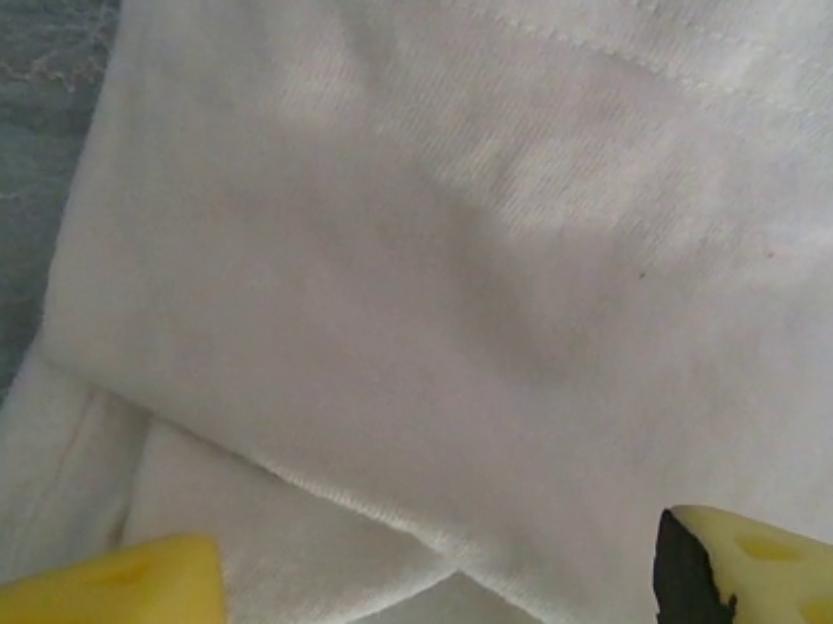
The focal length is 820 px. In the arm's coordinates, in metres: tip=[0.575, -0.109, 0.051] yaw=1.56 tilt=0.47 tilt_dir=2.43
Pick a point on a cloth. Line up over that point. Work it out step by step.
Cloth: at (583, 155)
Spot straight below the gripper: (405, 505)
Offset right in the image ≈ 0.028 m
Offset up in the image ≈ 0.045 m
Image right, in the arm's axes = (cos(yaw), sin(yaw)) = (cos(1.56), sin(1.56)) = (0.011, 1.000)
Image up, in the arm's axes = (-sin(yaw), cos(yaw)) = (-1.000, 0.011)
Move = offset right × image right + offset up × image up = 0.028 × (0.011, 1.000) + 0.045 × (-1.000, 0.011) = (-0.045, 0.028) m
New position = tip + move = (0.575, -0.109) + (-0.045, 0.028) = (0.530, -0.081) m
Distance to move = √((-0.045)² + 0.028²) = 0.053 m
Lined up already (within 0.02 m)? 0.053 ≥ 0.02, so no
